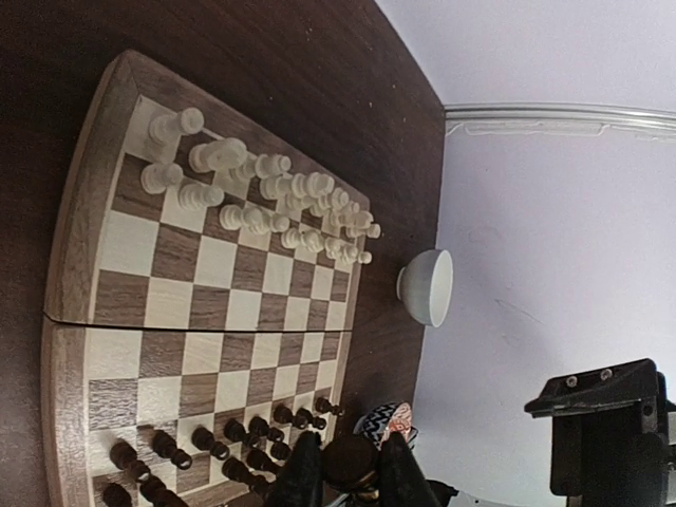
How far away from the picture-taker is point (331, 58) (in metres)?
0.33

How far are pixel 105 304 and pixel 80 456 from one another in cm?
8.5

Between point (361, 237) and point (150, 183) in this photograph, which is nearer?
point (150, 183)

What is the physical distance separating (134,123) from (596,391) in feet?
0.84

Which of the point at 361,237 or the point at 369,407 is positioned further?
the point at 369,407

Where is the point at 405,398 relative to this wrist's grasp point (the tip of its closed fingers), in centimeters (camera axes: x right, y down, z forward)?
(10.8, 20.4, 54.5)

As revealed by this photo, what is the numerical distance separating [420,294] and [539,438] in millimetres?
446

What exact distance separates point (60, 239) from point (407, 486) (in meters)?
0.17

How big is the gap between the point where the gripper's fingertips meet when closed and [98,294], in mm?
140

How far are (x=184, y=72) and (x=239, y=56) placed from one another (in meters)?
0.06

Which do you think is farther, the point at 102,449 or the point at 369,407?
the point at 369,407

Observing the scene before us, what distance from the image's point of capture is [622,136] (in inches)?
22.66

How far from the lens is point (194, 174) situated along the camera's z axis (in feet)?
0.63

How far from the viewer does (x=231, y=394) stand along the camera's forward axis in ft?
0.76

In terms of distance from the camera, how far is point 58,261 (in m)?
0.13

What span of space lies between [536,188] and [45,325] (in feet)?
2.60

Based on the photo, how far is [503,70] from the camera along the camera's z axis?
0.56 meters

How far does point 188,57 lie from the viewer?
0.20 metres

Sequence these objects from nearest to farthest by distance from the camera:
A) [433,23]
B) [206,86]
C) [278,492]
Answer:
[278,492]
[206,86]
[433,23]

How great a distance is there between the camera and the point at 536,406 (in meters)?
0.12

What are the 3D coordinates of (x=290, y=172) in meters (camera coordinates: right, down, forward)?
(-0.044, -0.070, 0.267)

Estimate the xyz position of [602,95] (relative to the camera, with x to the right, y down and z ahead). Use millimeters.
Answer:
(516, -340, 538)

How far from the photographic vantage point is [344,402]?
0.43 metres

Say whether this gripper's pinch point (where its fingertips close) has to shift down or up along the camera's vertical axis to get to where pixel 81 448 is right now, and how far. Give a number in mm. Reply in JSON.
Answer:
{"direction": "down", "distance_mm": 44}

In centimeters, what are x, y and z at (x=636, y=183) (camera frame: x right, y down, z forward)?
(59.7, -16.6, 55.7)

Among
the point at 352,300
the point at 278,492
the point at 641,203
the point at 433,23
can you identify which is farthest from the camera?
the point at 641,203

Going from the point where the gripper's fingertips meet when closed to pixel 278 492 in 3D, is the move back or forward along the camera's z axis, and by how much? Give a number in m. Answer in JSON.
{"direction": "back", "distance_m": 0.030}
